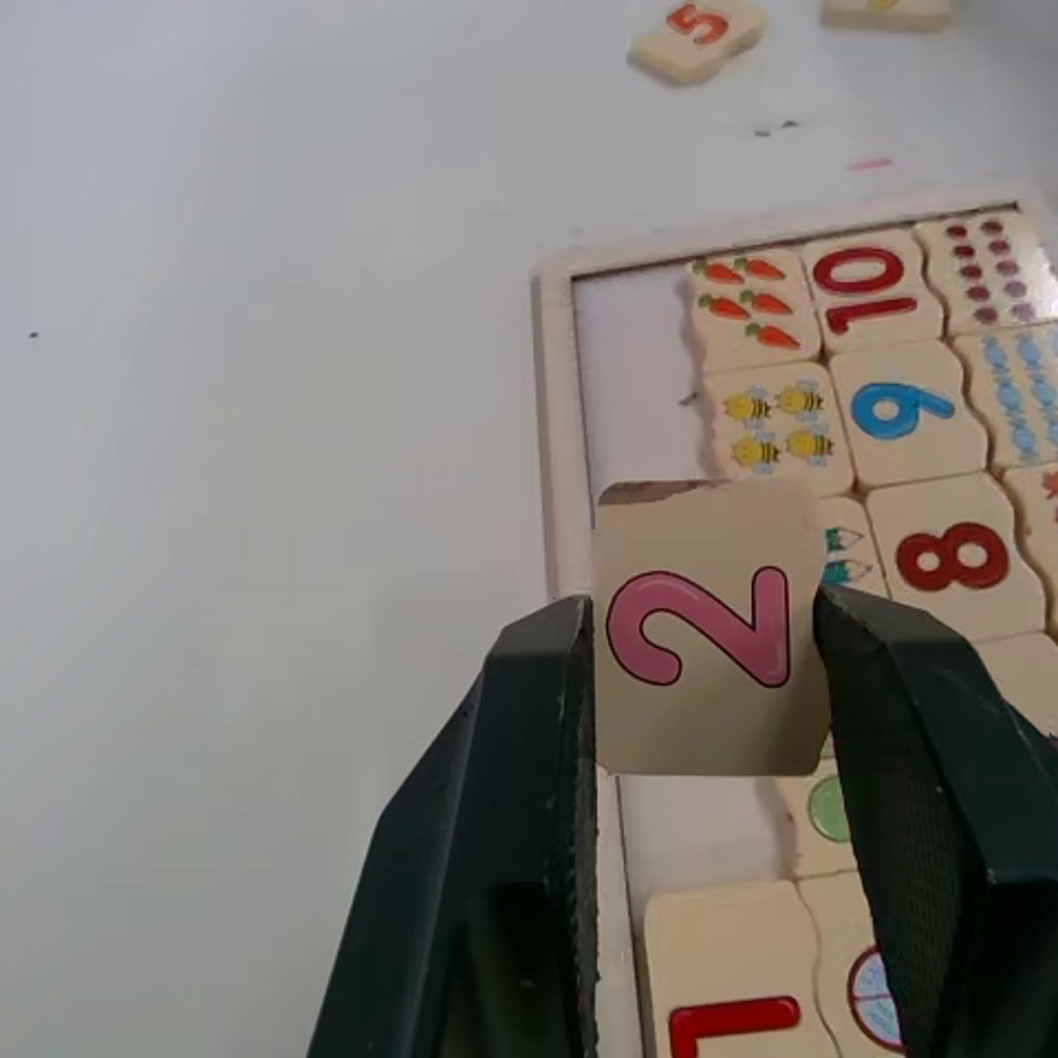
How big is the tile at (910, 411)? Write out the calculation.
True span ≈ 2.6 cm
Edge pixels: (846, 423), (965, 402)
Span in the image = √((965 - 846)² + (423 - 402)²) = 121 px
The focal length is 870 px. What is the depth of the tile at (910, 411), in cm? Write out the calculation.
Depth = focal length × true span / span in the image = 870 × 2.6 / 121 = 18.7 cm
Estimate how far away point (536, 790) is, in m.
0.066
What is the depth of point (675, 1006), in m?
0.139
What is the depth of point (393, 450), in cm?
20.3
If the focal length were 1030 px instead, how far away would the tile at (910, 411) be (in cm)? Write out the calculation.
Depth = focal length × true span / span in the image = 1030 × 2.6 / 121 = 22.1 cm
